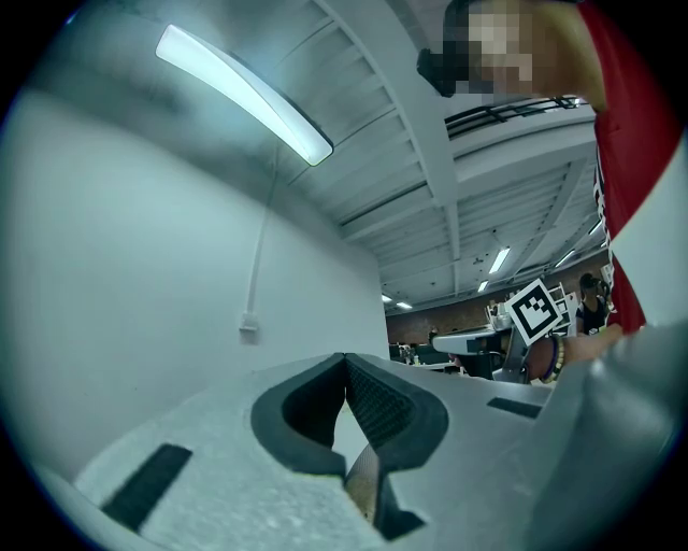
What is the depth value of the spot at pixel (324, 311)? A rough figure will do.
~54 in

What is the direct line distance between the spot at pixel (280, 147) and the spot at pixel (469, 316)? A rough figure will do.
~253 in

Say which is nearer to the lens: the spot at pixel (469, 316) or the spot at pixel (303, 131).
the spot at pixel (303, 131)

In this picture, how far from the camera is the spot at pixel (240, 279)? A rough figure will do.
~34 in

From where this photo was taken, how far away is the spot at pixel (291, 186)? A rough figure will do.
~58 in

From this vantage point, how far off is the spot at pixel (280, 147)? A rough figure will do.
~43 in

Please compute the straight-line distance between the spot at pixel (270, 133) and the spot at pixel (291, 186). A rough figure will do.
~22 in

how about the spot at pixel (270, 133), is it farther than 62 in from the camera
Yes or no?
no

